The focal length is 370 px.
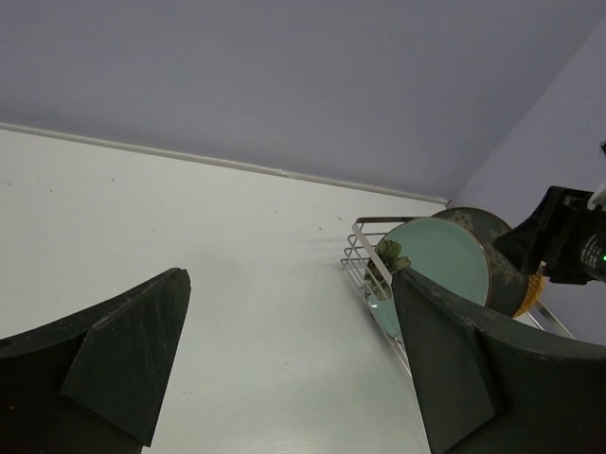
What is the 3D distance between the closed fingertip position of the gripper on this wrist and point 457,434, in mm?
81

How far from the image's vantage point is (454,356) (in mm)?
91

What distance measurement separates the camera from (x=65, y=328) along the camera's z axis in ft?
0.28

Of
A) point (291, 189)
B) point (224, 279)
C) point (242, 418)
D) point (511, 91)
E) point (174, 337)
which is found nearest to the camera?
point (174, 337)

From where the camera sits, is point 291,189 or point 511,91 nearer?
point 291,189

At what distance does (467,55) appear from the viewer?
766 mm

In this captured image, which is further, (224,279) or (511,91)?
(511,91)

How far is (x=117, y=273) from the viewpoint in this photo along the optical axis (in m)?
0.48

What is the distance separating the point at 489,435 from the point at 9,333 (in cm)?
46.7

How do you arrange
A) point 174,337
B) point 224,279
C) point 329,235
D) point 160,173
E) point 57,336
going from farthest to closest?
point 329,235, point 160,173, point 224,279, point 174,337, point 57,336

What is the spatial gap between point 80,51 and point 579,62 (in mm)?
1010

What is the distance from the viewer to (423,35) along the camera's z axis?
2.333ft

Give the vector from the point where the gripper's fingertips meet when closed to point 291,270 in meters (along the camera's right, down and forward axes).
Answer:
(-0.018, 0.046, 0.467)

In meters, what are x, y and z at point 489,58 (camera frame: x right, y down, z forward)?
(0.393, -0.374, 0.785)

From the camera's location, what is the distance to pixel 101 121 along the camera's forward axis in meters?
0.67

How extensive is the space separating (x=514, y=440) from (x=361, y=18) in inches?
28.59

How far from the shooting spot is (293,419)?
434 mm

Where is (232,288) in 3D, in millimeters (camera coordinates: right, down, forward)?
(-107, 82, 540)

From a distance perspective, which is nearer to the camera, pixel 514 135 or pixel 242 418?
pixel 242 418

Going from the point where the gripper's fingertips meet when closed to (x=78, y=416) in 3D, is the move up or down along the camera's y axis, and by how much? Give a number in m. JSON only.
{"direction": "down", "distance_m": 0.023}

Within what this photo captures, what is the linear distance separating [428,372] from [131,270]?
0.47 metres

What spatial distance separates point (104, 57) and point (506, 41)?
2.538 ft

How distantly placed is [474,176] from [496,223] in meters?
0.53

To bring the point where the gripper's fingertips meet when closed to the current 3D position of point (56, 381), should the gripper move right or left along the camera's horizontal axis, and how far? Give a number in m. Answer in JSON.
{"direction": "left", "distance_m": 0.043}

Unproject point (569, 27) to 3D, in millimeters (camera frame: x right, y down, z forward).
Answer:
(562, -436, 781)

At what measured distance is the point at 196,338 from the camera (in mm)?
462

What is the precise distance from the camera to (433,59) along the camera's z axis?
0.75 metres
